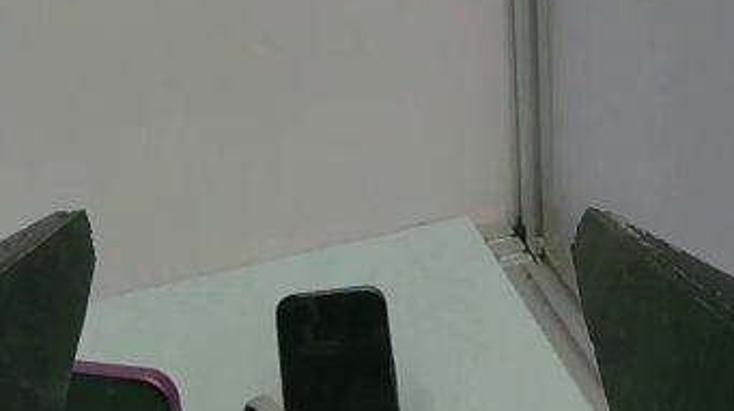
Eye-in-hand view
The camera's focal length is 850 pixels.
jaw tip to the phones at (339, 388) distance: 15 inches.
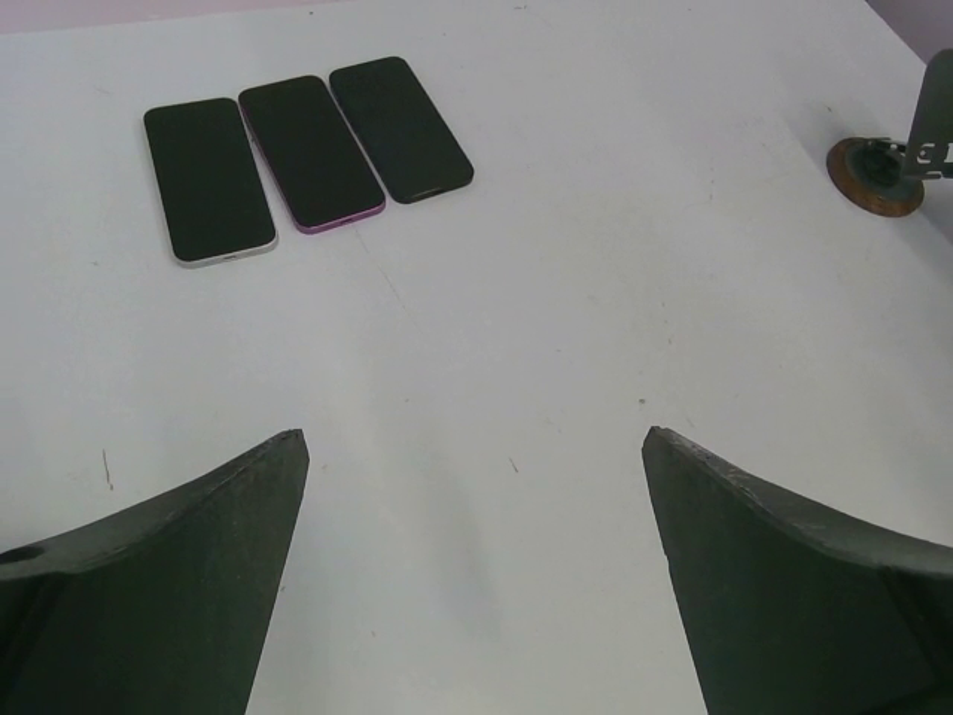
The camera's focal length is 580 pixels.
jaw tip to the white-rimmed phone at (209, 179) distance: 14 inches.
